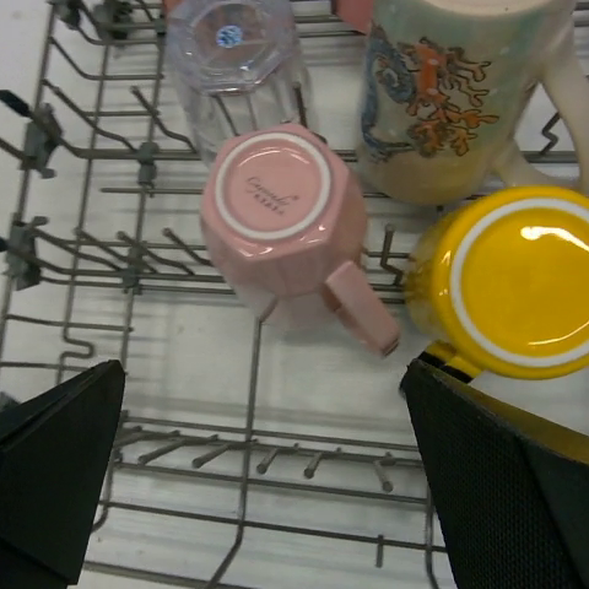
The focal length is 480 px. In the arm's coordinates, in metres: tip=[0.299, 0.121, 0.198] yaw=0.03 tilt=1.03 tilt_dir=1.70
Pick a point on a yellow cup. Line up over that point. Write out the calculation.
Yellow cup: at (525, 276)
Going straight down, the gripper lands at: (309, 368)
Error right in the picture ≈ 0.100 m
Error up in the picture ≈ 0.036 m
Picture right, in the arm's axes = (cos(yaw), sin(yaw)) = (cos(0.03), sin(0.03)) = (1.000, 0.030)
Picture up, in the arm's axes = (-sin(yaw), cos(yaw)) = (-0.030, 1.000)
Move = error right × picture right + error up × picture up = 0.100 × (1.000, 0.030) + 0.036 × (-0.030, 1.000) = (0.099, 0.039) m
Target = tip + move = (0.299, 0.121) + (0.099, 0.039) = (0.398, 0.160) m
Length of the move = √(0.099² + 0.039²) = 0.106 m
Lined up to begin with (within 0.02 m)? 0.106 ≥ 0.02, so no
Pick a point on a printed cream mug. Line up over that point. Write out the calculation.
Printed cream mug: at (452, 92)
Going straight down, the gripper lands at: (309, 368)
Error right in the picture ≈ 0.072 m
Error up in the picture ≈ 0.111 m
Picture right, in the arm's axes = (cos(yaw), sin(yaw)) = (cos(0.03), sin(0.03)) = (1.000, 0.030)
Picture up, in the arm's axes = (-sin(yaw), cos(yaw)) = (-0.030, 1.000)
Move = error right × picture right + error up × picture up = 0.072 × (1.000, 0.030) + 0.111 × (-0.030, 1.000) = (0.069, 0.113) m
Target = tip + move = (0.299, 0.121) + (0.069, 0.113) = (0.368, 0.234) m
Length of the move = √(0.069² + 0.113²) = 0.132 m
Lined up to begin with (within 0.02 m)? 0.132 ≥ 0.02, so no
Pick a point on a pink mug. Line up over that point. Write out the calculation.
Pink mug: at (280, 209)
Going straight down, the gripper lands at: (309, 368)
Error right in the picture ≈ 0.002 m
Error up in the picture ≈ 0.061 m
Picture right, in the arm's axes = (cos(yaw), sin(yaw)) = (cos(0.03), sin(0.03)) = (1.000, 0.030)
Picture up, in the arm's axes = (-sin(yaw), cos(yaw)) = (-0.030, 1.000)
Move = error right × picture right + error up × picture up = 0.002 × (1.000, 0.030) + 0.061 × (-0.030, 1.000) = (0.000, 0.061) m
Target = tip + move = (0.299, 0.121) + (0.000, 0.061) = (0.299, 0.182) m
Length of the move = √(0.000² + 0.061²) = 0.061 m
Lined up to begin with (within 0.02 m)? 0.061 ≥ 0.02, so no
